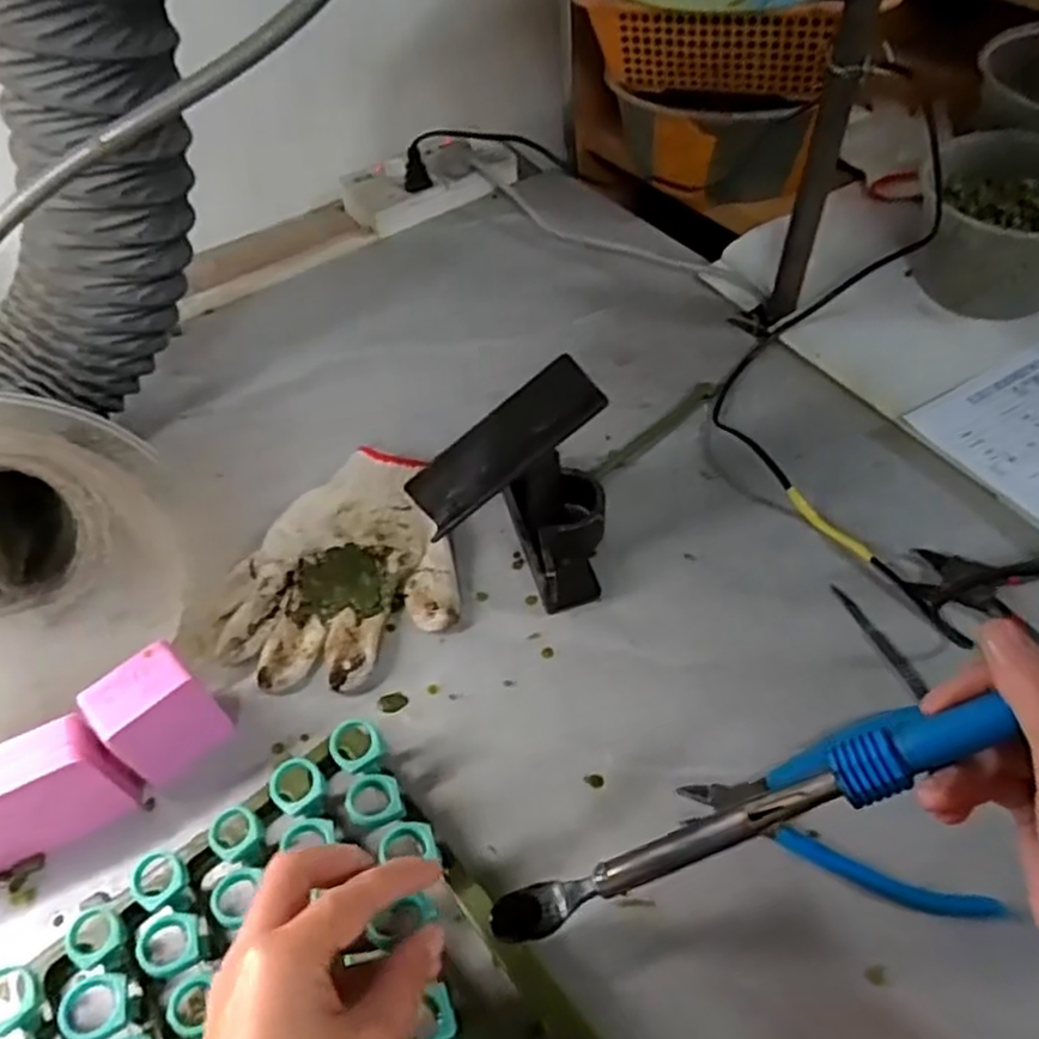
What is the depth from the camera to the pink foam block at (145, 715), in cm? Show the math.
Edges: (117, 667), (193, 764)
Actual size across the line of sight ≈ 7.0 cm
Size in the image = √((193 − 117)² + (764 − 667)²) = 123 px
Focal length ≈ 820 px
Distance from the camera = focal length × actual size ÷ size in the image = 820 × 7.0 ÷ 123 = 46.7 cm
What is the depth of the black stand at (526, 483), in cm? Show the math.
Edges: (434, 542), (608, 399)
Actual size across the line of sight ≈ 14.1 cm
Size in the image = √((608 − 434)² + (542 − 399)²) = 225 px
Distance from the camera = focal length × actual size ÷ size in the image = 820 × 14.1 ÷ 225 = 51.4 cm
